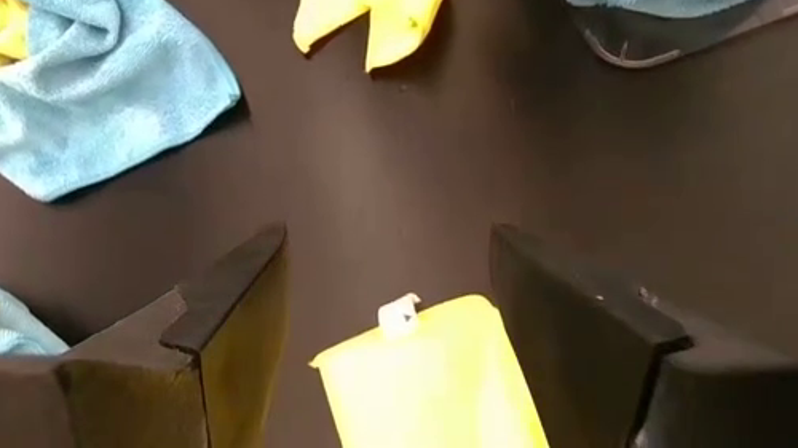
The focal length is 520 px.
According to the camera on the gripper, do we move up or down to point at the yellow towel near 434,381?
Answer:
Down
How far do the fingertips need to slide left or right to match up with the yellow towel near 434,381?
Answer:
3.5 cm right
how far do I still have to push forward to be even with the yellow towel near 434,381
Answer:
11.2 cm
